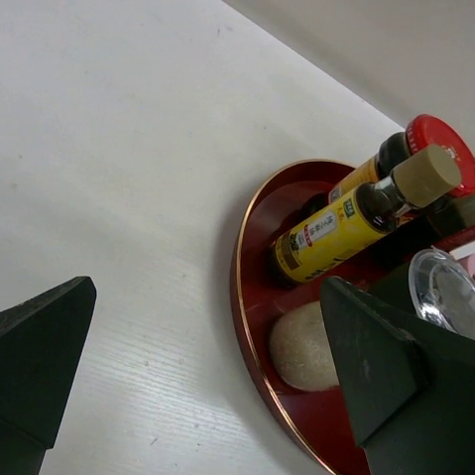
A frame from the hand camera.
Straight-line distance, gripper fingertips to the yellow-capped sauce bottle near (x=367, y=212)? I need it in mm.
138 mm.

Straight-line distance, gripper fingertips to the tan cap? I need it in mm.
145 mm.

